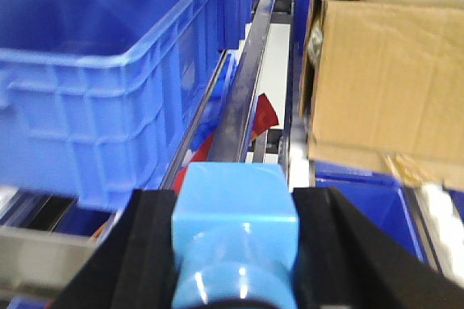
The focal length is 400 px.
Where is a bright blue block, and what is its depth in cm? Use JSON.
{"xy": [235, 210], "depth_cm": 9.4}
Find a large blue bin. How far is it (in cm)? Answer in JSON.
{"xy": [95, 65], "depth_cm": 31.9}
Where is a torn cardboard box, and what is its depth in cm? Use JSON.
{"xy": [393, 65], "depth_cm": 40.6}
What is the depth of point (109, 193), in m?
0.403
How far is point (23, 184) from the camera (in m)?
0.425
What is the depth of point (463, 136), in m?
0.421
